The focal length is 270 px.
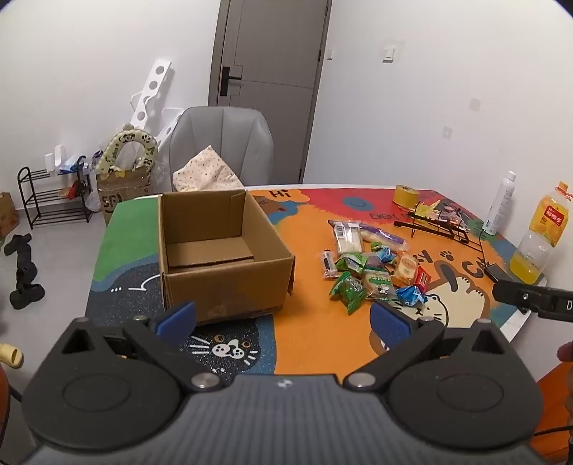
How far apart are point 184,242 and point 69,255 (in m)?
1.565

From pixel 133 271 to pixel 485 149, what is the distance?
3.902 ft

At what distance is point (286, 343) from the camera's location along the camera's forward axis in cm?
32.5

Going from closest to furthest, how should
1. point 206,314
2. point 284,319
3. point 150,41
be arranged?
point 206,314 → point 284,319 → point 150,41

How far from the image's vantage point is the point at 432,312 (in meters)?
0.399

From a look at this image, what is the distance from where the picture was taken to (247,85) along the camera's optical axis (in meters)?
1.786

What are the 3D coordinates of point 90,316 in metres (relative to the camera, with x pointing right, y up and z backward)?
(-0.276, -0.110, -0.295)

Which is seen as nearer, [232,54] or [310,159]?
[232,54]

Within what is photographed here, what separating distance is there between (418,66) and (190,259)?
1.353m

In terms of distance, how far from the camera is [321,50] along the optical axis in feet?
5.842

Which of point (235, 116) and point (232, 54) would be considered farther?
point (232, 54)

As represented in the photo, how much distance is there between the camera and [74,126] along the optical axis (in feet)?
4.605

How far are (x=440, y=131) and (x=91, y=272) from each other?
2023mm

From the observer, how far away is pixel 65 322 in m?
0.972

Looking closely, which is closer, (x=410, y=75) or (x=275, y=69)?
(x=410, y=75)

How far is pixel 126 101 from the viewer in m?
1.499

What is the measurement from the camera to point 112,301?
0.327 m

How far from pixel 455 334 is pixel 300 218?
543mm

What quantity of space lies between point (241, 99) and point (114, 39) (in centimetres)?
113.9

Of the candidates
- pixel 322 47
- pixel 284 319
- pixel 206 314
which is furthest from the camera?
pixel 322 47

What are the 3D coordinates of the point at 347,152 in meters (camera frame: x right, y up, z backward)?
(0.432, 0.595, -1.725)

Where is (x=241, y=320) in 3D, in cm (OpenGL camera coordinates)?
(-5.7, -11.0, -34.6)

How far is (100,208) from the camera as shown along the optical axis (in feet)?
5.797
